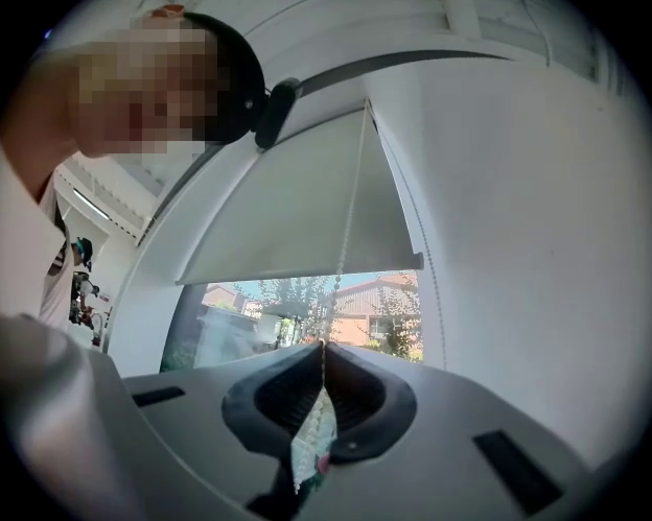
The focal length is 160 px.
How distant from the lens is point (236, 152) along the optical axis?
2.816 feet

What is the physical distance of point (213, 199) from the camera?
725mm

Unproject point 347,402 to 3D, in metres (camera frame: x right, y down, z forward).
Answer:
(0.012, 0.081, 0.071)

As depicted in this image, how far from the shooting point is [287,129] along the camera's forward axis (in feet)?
3.098

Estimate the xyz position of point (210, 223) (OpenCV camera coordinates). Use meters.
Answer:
(-0.593, -0.190, 0.700)

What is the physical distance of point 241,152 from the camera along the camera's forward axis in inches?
35.36

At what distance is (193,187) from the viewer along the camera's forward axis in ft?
2.045

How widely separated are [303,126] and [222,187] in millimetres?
684

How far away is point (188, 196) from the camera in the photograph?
0.602 meters

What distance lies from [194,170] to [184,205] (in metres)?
1.318

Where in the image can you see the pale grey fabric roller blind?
(307,204)

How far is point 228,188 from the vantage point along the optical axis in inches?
31.81

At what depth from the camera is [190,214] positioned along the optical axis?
0.613m
